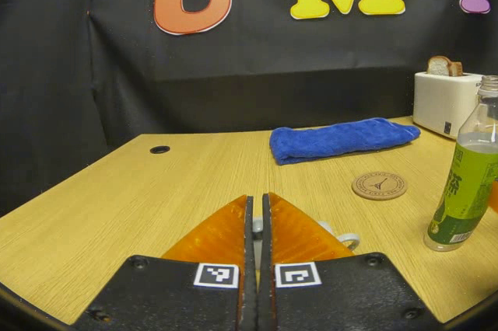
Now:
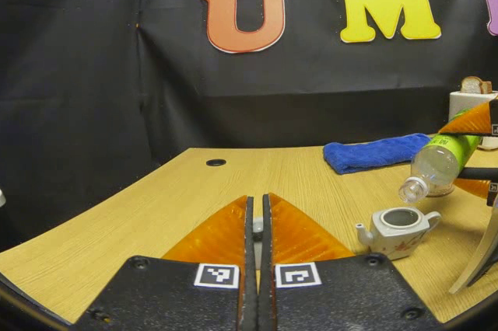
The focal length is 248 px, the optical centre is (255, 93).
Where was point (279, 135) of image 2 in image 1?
[228, 119]
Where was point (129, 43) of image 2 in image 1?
[81, 31]
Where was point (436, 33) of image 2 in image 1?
[400, 8]
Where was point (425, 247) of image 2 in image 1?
hidden
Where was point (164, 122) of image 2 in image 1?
[118, 109]
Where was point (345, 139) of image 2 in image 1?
[297, 123]
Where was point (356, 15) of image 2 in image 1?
out of view
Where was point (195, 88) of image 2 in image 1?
[144, 74]
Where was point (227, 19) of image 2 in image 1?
[174, 0]
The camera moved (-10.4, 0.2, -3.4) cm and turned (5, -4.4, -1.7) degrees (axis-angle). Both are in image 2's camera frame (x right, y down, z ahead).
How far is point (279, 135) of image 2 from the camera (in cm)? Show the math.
In image 1: (228, 119)
Lens distortion: too large to triangulate
Depth by eye ≈ 77.3 cm
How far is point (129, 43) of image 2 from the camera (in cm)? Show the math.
In image 1: (81, 31)
Lens distortion: too large to triangulate
Depth by eye ≈ 81.3 cm
